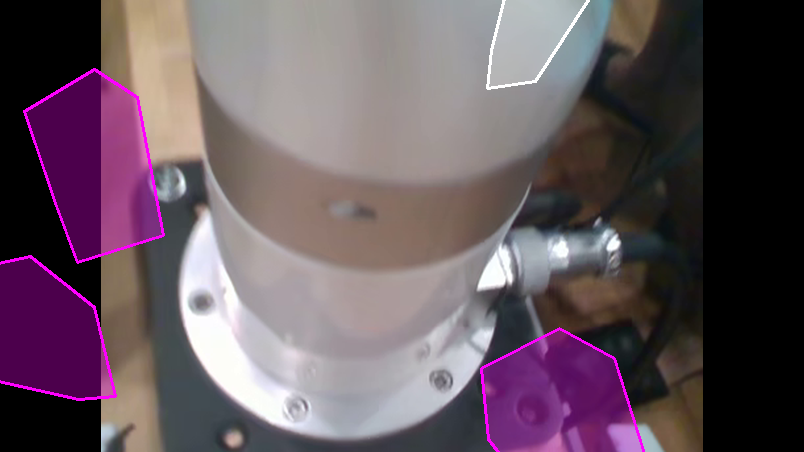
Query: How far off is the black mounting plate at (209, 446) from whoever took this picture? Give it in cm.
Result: 27.9
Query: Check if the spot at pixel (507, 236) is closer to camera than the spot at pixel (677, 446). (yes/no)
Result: yes
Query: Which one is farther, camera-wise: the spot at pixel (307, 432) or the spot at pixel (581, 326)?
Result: spot at pixel (581, 326)
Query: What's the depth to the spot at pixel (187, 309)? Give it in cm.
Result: 29.3
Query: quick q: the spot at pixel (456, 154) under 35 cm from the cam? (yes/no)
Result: yes
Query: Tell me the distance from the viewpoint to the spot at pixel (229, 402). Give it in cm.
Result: 28.7
